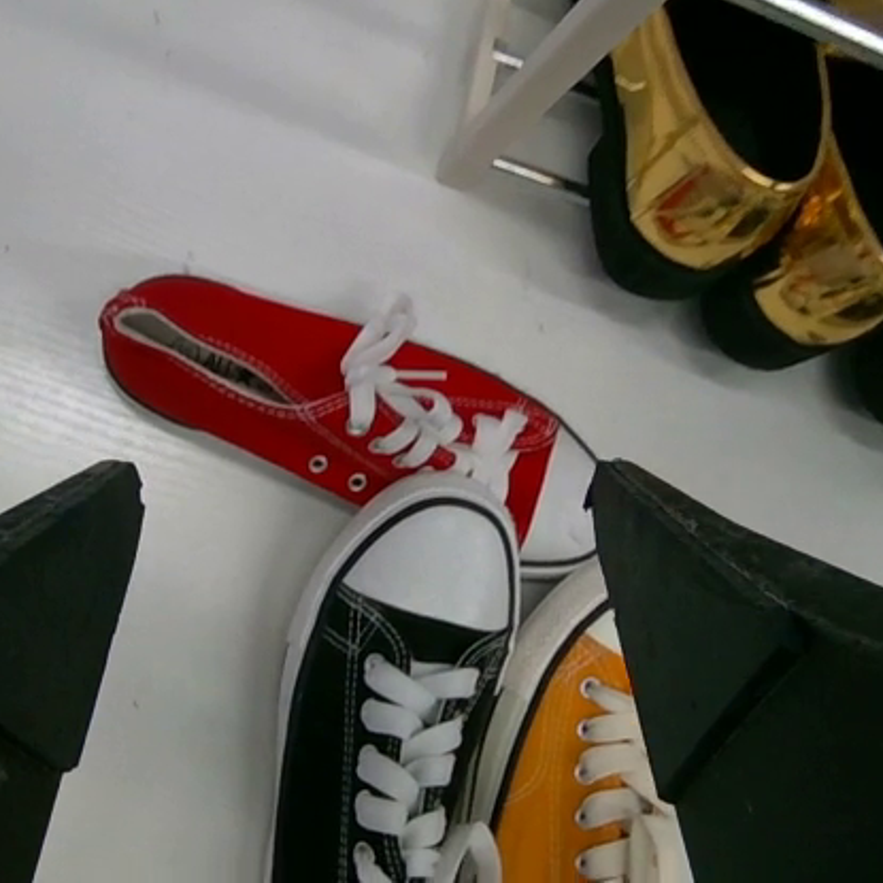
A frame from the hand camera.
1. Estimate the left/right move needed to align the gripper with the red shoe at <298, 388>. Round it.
0.03 meters to the left
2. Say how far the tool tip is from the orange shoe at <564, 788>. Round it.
0.26 meters
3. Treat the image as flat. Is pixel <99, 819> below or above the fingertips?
below
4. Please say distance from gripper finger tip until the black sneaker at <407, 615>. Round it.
0.19 meters
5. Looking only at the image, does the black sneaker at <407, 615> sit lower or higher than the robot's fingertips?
lower
